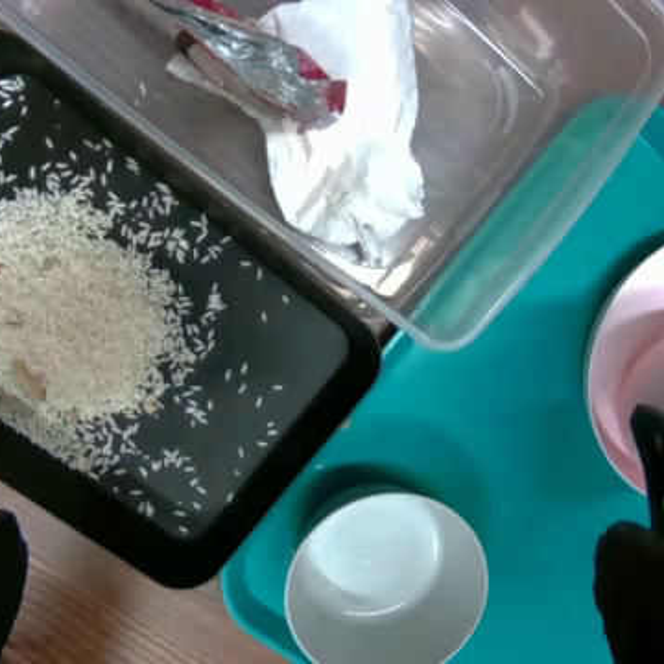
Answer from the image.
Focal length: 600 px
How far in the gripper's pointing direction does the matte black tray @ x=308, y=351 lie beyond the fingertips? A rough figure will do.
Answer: 0.25m
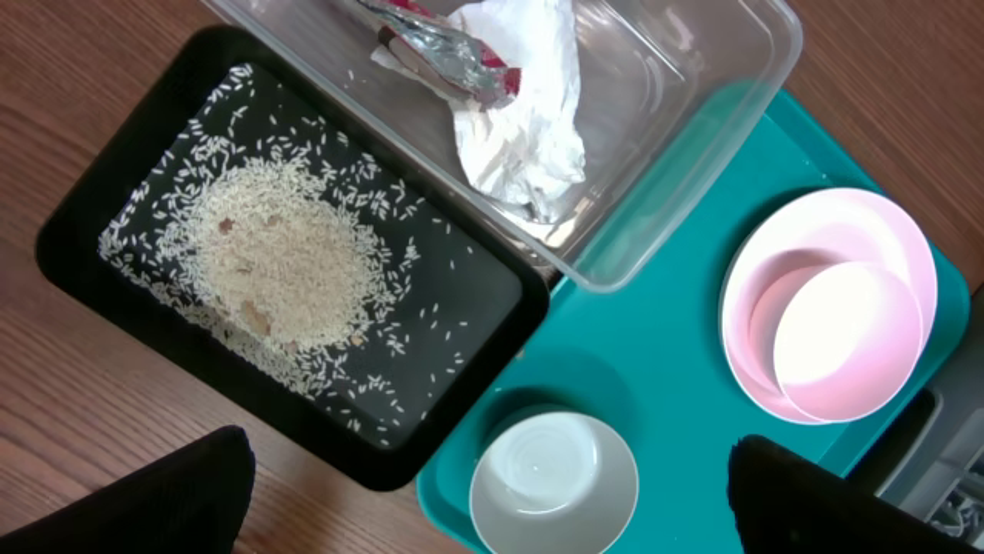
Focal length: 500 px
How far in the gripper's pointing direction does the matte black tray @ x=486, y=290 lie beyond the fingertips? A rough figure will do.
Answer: 0.25m
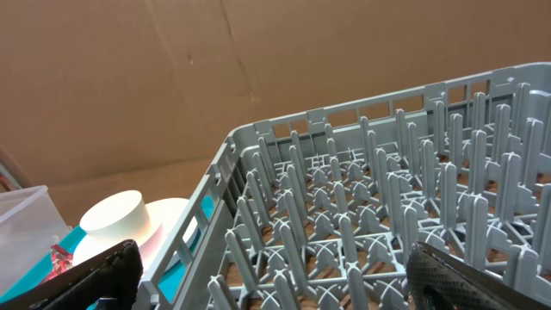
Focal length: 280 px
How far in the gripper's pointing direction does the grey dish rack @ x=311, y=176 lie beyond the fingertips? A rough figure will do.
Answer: 0.32m
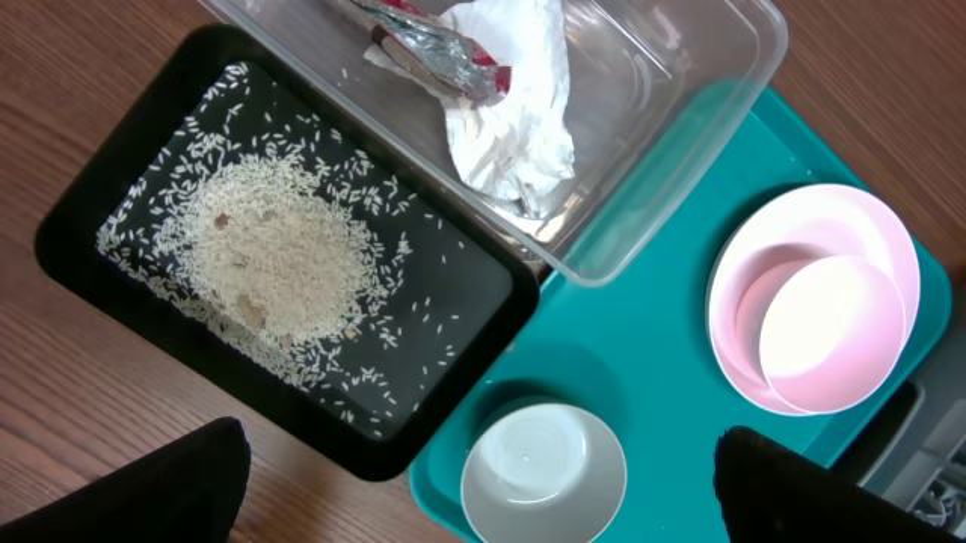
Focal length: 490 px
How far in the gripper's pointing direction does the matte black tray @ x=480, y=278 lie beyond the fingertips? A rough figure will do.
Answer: 0.26m
